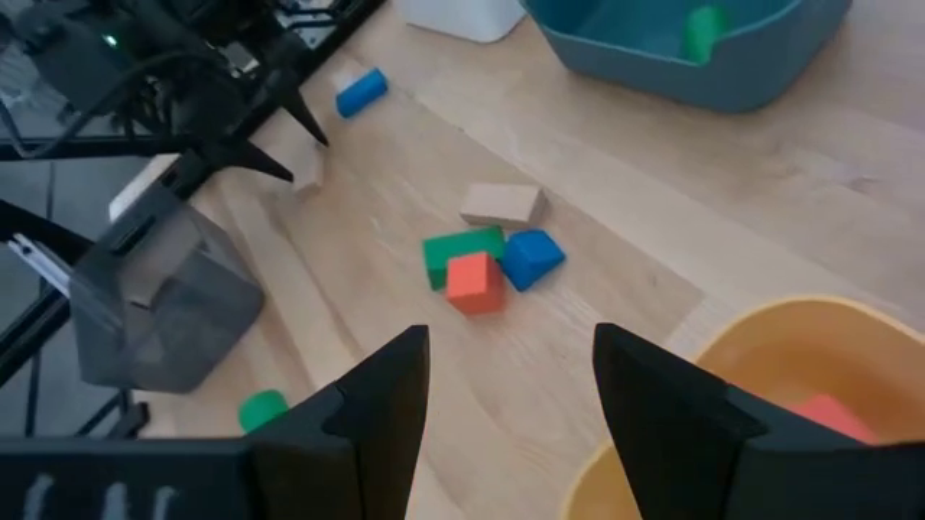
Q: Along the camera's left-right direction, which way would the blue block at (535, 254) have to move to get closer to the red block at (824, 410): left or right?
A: right
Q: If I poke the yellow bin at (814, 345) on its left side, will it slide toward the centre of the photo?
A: no
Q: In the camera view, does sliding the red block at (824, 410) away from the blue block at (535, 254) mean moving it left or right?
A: right
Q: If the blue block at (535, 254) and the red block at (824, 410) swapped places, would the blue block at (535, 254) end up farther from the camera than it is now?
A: no
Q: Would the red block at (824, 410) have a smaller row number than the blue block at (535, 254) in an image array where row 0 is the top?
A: no
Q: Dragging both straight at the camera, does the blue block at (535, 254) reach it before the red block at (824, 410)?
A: no
